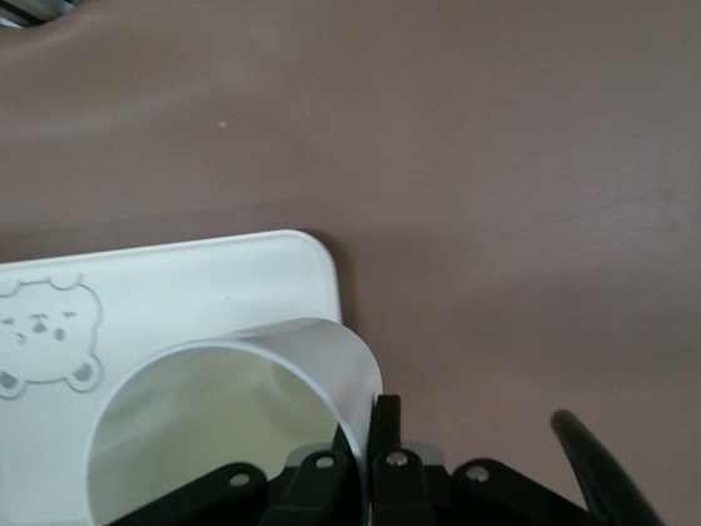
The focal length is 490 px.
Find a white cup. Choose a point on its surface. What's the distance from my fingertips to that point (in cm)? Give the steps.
Where the fingertips would meet: at (371, 420), depth ≈ 16.4 cm
White cup: at (263, 392), depth ≈ 19.8 cm
Forward = object depth - fingertip depth = 19.8 - 16.4 = 3.4 cm
Right of the fingertips ≈ -4.7 cm
Down from the fingertips ≈ 0.1 cm
Straight-line distance = √(forward² + right² + down²) = √(3.4² + (-4.7)² + 0.1²) = 5.8 cm
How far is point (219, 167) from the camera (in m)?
0.35
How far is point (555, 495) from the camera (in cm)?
10.2
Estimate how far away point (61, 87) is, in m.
0.36
